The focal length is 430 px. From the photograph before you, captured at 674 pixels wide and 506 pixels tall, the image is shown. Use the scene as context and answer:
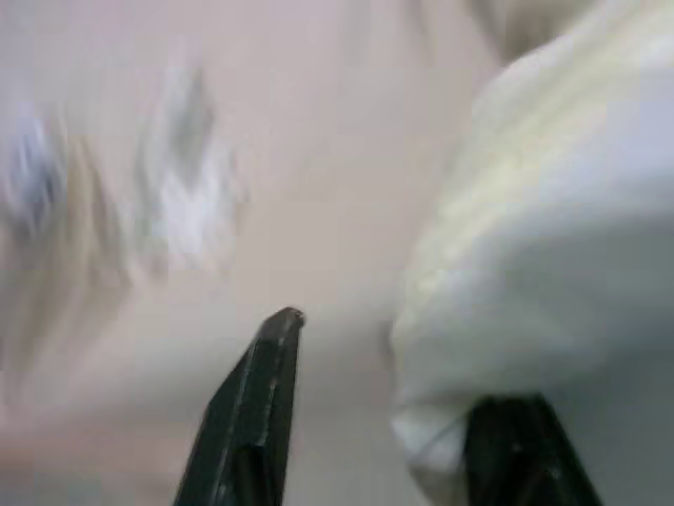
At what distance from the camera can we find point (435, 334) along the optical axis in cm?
7.1

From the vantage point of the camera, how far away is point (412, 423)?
0.077m

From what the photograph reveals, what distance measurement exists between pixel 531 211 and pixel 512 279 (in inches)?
0.42

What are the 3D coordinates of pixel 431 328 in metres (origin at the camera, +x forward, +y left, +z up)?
(0.071, -0.015, -0.013)

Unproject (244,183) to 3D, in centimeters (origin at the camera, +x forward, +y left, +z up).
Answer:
(28.5, 6.3, 4.3)

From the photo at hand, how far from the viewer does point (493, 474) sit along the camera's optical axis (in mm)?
69

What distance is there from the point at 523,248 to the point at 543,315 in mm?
12

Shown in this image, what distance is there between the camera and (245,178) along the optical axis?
11.28 inches

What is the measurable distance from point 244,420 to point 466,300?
0.133 ft

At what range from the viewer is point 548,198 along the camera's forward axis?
6.2 cm

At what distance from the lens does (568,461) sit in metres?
0.066

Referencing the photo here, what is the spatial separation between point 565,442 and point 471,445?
1.5 centimetres

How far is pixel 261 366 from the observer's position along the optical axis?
0.261ft

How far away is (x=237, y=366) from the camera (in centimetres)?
8.3

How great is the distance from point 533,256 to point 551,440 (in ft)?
0.099

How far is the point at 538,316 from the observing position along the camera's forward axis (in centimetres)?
6.8

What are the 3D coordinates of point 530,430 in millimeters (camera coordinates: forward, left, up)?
(69, -31, -29)
